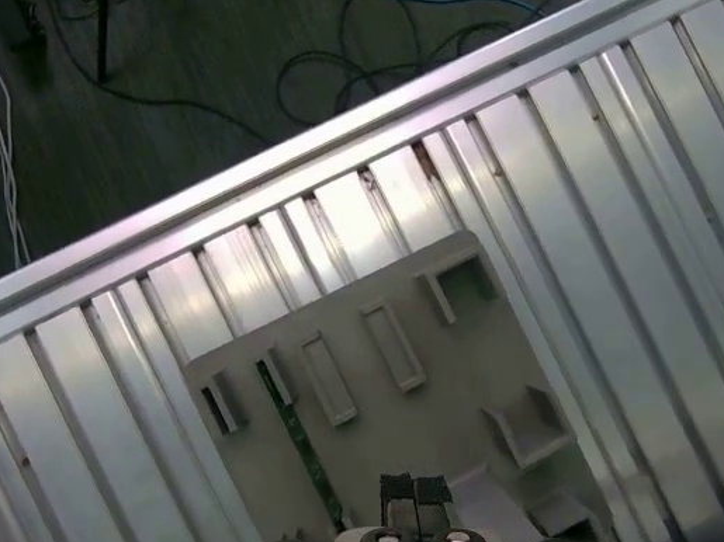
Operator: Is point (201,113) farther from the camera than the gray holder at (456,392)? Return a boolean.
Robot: true
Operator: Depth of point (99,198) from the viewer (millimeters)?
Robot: Roughly 1199 mm.
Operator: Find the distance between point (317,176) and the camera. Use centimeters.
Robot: The depth is 36.7 cm.
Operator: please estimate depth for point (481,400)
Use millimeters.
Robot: 350 mm.
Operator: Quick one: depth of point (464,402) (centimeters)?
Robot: Estimated at 35.0 cm.
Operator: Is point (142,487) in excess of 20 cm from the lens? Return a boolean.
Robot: true
